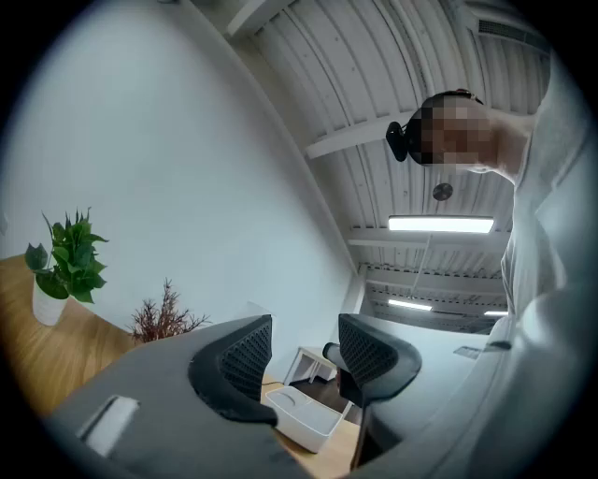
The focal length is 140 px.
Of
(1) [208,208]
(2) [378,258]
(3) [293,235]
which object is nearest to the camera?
(1) [208,208]

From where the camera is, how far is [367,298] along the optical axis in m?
3.40

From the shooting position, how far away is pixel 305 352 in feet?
5.21

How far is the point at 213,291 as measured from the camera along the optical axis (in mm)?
948

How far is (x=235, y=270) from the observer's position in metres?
1.09

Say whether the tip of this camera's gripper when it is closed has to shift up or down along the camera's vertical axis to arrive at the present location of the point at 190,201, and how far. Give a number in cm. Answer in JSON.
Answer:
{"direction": "up", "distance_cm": 32.2}

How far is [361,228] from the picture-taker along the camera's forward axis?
7.807 ft

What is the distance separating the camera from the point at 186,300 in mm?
793

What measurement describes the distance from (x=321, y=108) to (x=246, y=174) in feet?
3.86

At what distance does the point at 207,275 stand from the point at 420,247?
2.58m

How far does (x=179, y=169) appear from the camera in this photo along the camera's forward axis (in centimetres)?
74.7

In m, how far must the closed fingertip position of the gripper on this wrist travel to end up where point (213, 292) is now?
1.14

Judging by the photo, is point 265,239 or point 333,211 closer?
point 265,239

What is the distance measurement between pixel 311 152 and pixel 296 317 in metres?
2.01

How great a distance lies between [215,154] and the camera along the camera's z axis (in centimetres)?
92.1

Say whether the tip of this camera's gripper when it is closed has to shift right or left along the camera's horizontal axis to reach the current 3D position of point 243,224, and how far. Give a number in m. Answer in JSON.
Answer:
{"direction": "left", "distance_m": 0.496}

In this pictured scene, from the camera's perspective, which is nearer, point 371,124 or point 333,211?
point 371,124

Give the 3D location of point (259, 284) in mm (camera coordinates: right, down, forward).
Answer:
(-388, 423, 1257)

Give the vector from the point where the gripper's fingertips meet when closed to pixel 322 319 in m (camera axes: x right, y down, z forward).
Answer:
(0.342, 1.215, 1.942)

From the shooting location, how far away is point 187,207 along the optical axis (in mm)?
816

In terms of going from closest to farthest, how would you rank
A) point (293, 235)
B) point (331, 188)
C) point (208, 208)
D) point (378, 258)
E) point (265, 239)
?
point (208, 208)
point (265, 239)
point (293, 235)
point (331, 188)
point (378, 258)

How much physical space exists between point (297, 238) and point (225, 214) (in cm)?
84.0

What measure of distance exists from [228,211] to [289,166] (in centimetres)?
89.8

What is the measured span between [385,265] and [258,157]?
3.08m

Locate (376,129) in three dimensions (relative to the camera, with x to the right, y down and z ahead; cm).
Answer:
(70.1, -102.7, 102.3)

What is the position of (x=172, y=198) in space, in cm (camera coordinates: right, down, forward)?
(-86.2, -27.5, 73.5)

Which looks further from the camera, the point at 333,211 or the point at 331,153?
the point at 333,211
